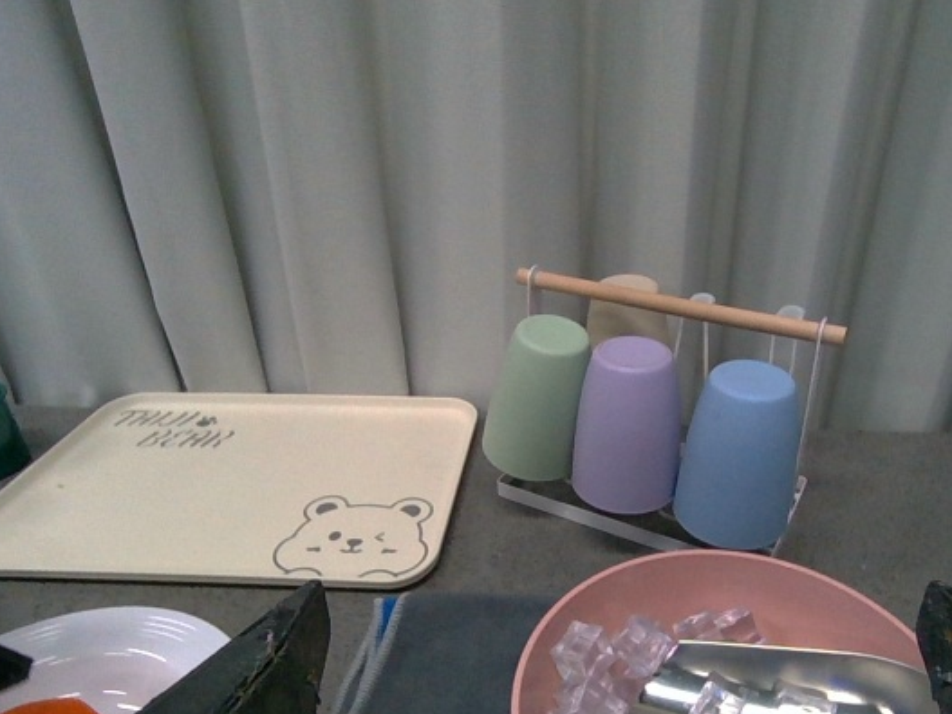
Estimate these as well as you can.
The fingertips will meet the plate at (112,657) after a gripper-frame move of 271 millimeters to the left, 258 millimeters down and 228 millimeters forward.
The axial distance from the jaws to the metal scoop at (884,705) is 132 millimeters.
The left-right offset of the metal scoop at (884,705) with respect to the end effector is 135 millimeters to the right.
